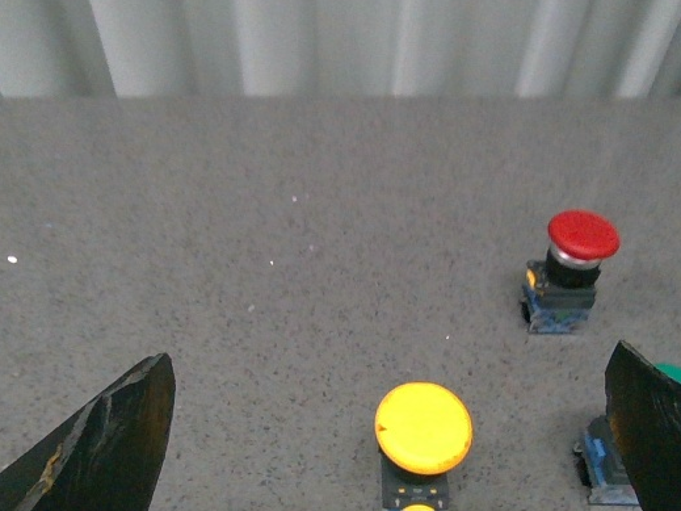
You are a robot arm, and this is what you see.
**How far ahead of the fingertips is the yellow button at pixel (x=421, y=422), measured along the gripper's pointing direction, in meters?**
It's 0.068 meters.

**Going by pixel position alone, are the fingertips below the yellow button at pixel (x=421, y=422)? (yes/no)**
No.

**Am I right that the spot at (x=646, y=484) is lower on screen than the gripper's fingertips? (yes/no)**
Yes.

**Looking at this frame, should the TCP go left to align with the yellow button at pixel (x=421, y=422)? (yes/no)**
no

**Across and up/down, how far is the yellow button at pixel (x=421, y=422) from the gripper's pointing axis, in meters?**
Move 0.026 meters to the right and 0.090 meters down.

